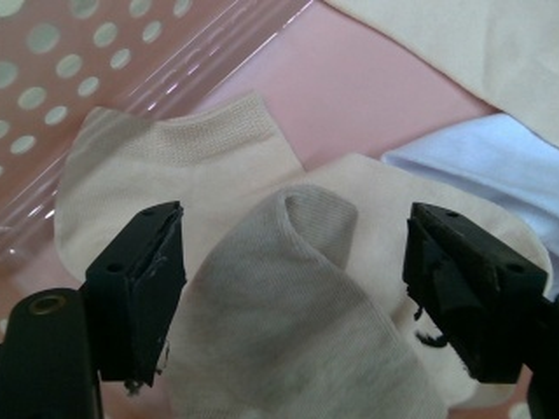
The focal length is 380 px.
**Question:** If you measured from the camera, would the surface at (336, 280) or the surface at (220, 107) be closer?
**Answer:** surface at (336, 280)

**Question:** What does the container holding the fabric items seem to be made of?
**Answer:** Pink plastic

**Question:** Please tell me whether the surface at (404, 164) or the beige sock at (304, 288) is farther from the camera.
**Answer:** surface at (404, 164)

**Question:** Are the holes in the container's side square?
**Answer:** No, the holes in the container's side are round.

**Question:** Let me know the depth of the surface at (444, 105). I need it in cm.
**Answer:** 16.7

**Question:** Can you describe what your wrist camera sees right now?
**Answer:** I'm looking down into a pink plastic container with round holes in its side. Several pieces of fabric that look like socks lie inside, mostly beige, with a pale blue one at the right. My two black gripper fingers show at the lower left and lower right.

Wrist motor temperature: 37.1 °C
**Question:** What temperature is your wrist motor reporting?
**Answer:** My wrist motor is reporting 37.1 °C.

